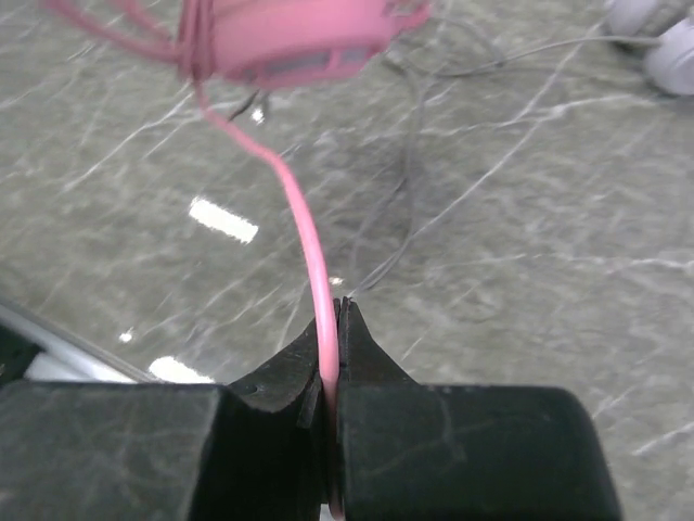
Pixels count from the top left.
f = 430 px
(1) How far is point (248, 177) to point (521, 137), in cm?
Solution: 28.9
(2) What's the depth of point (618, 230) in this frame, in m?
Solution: 0.422
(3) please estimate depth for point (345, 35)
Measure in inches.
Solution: 7.7
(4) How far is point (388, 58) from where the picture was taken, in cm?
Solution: 46.9
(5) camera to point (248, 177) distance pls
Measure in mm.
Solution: 442
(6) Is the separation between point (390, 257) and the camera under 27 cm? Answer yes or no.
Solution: No.
